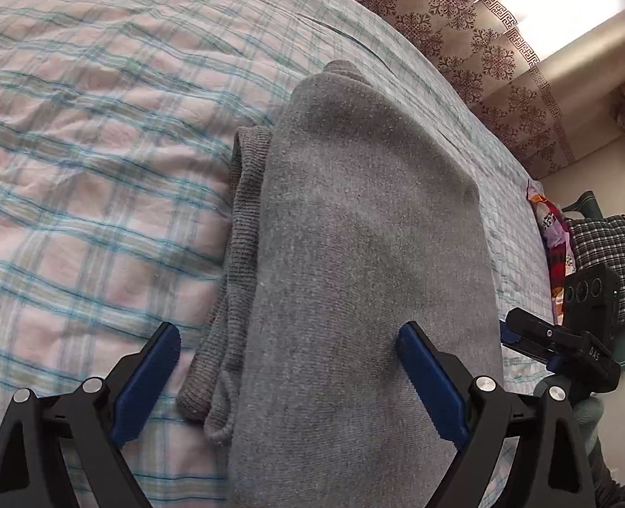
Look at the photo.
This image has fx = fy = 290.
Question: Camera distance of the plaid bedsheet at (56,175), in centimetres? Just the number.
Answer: 8.8

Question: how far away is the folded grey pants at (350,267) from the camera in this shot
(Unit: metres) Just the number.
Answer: 0.101

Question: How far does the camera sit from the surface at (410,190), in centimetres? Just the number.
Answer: 14.8

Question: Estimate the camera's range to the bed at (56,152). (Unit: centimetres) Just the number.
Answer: 8.8

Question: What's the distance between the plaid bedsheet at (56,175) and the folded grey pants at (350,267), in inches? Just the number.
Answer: 5.4

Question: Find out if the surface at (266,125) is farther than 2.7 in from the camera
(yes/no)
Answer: Yes.

